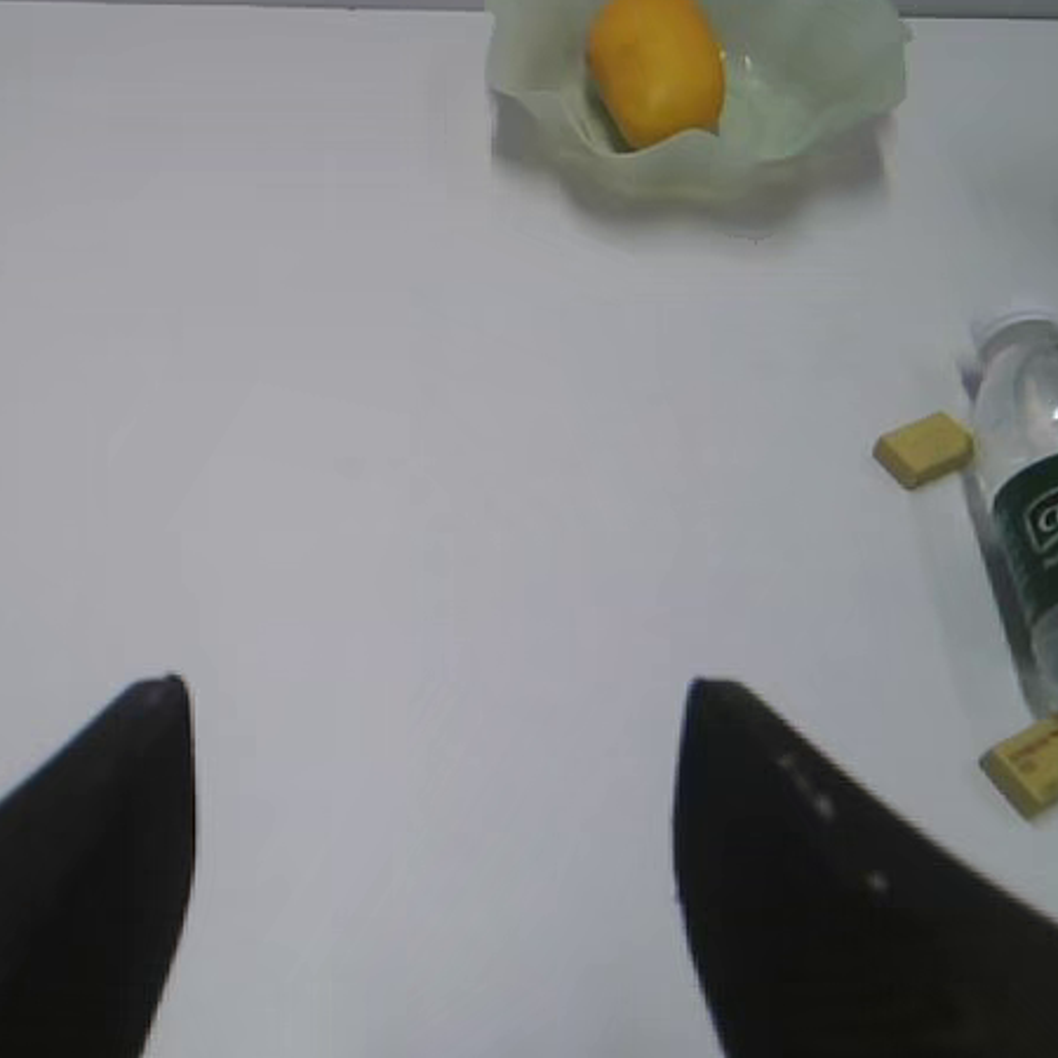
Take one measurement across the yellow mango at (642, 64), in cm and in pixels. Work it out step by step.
Actual span ≈ 6.2 cm
Edge pixels: (593, 76), (718, 46)
Apparent span = √((718 - 593)² + (76 - 46)²) = 129 px
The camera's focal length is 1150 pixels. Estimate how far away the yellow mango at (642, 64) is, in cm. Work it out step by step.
Depth = focal length × actual span / apparent span = 1150 × 6.2 / 129 = 55.3 cm
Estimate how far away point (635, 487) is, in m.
0.446
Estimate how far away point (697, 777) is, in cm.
11.1
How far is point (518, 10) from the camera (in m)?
0.589
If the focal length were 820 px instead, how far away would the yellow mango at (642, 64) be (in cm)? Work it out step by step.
Depth = focal length × actual span / apparent span = 820 × 6.2 / 129 = 39.4 cm
